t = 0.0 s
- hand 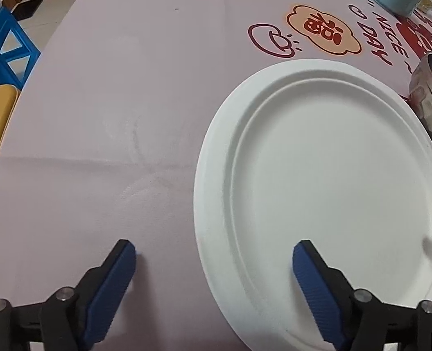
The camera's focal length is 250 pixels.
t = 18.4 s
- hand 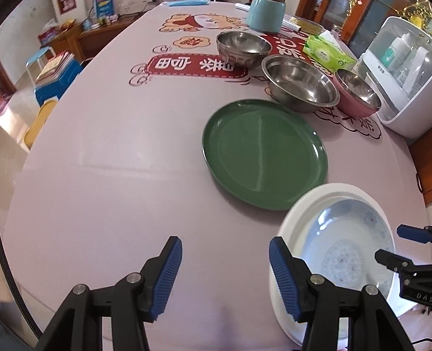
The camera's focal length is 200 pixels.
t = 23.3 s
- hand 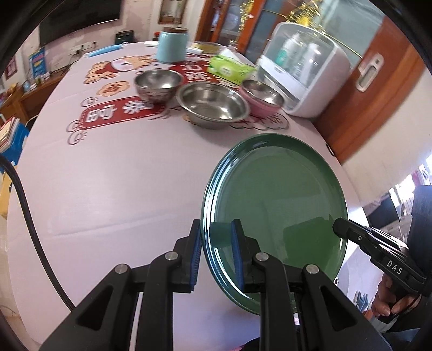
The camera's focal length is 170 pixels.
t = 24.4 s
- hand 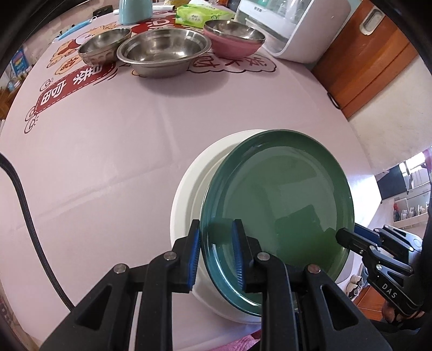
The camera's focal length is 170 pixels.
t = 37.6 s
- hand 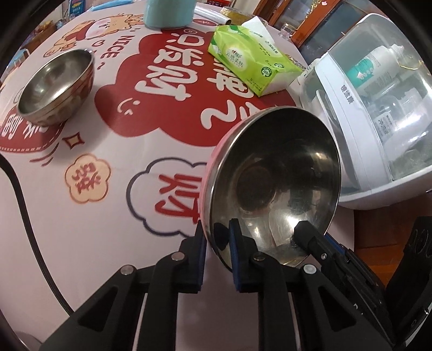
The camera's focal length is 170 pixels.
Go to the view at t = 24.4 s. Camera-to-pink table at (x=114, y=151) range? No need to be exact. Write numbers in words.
Seventeen centimetres.
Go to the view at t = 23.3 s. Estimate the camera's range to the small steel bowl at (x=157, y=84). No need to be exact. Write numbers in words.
Thirty-one centimetres.
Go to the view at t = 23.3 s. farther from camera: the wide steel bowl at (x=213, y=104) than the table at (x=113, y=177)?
Yes.
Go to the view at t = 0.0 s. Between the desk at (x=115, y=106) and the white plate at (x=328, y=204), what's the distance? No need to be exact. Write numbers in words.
Fifteen centimetres.
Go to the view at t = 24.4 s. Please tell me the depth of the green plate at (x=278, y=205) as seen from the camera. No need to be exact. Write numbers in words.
Fourteen centimetres.
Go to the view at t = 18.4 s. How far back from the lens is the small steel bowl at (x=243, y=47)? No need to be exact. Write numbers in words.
Thirty-three centimetres.
